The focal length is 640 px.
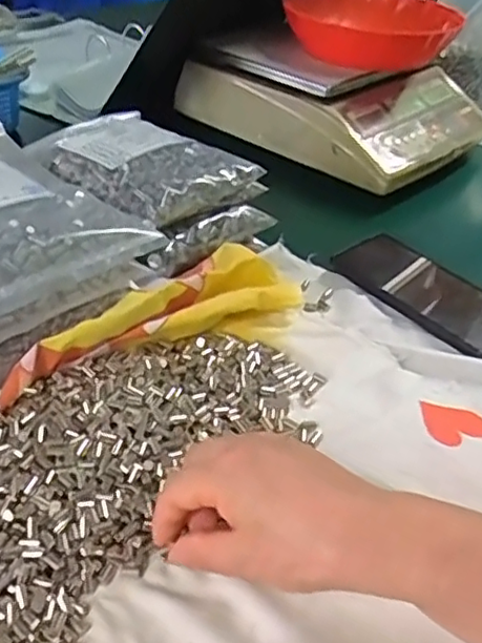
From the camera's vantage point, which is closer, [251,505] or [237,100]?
[251,505]

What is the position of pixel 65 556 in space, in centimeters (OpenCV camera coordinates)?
(-9.2, 12.3, 33.5)

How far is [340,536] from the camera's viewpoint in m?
0.284

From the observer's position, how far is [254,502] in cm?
29.4

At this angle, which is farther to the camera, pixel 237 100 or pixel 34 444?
pixel 237 100

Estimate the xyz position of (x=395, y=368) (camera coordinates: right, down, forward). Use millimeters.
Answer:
(114, 35, 481)

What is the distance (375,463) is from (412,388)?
79 millimetres

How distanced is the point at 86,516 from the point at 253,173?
32.3cm

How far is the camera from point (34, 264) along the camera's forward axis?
1.303 ft

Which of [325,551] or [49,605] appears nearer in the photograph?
[325,551]

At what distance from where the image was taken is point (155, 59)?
2.473ft

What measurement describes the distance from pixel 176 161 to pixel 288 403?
0.220 meters

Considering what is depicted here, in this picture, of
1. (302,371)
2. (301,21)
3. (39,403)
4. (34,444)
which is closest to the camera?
(34,444)

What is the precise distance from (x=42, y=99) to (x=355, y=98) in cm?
42.2

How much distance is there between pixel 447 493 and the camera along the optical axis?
1.312ft

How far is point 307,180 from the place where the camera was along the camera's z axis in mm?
768

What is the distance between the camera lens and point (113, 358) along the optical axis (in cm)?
45.8

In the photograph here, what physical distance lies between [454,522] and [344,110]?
0.532m

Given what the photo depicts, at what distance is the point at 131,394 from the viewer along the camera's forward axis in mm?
416

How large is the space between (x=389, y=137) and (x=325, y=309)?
10.63 inches

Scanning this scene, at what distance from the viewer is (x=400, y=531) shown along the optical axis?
28.5 cm

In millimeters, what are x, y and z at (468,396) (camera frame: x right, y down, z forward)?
(163, 54, 466)

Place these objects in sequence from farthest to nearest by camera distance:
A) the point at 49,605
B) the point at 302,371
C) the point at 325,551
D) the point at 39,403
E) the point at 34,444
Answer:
the point at 302,371
the point at 39,403
the point at 34,444
the point at 49,605
the point at 325,551
